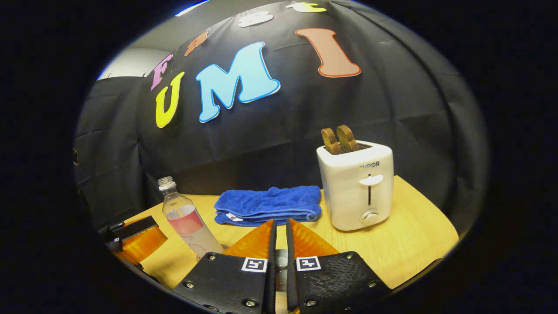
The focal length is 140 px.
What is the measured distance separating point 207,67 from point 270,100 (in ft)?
1.272

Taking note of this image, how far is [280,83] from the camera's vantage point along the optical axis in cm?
38.3

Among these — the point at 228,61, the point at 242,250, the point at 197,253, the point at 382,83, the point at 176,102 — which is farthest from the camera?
the point at 176,102

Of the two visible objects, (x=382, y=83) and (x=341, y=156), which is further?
(x=382, y=83)

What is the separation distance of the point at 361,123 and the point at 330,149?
19.8cm

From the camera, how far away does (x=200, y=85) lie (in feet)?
1.467

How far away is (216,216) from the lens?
360 millimetres

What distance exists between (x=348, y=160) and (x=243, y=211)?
304 millimetres

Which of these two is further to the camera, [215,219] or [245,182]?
[245,182]

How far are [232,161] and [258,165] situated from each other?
0.103 m

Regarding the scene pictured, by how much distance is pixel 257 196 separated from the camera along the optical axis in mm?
426

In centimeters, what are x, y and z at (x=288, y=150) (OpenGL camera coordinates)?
(3.0, 3.6, -43.2)

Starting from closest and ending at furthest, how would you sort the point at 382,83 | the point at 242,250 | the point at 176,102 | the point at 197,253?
the point at 242,250
the point at 197,253
the point at 382,83
the point at 176,102

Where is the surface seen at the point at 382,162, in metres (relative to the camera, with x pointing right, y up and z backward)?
(0.155, -0.003, -0.169)

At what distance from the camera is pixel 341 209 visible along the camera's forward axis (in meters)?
0.209

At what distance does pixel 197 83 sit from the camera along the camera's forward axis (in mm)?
449

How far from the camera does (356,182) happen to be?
0.184 metres

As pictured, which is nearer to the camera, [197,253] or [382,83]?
[197,253]

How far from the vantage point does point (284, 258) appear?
7.3cm

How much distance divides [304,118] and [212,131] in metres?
0.340

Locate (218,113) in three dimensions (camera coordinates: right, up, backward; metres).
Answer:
(-0.225, 0.197, -0.452)

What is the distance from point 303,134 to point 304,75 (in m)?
0.223

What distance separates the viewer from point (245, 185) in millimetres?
501
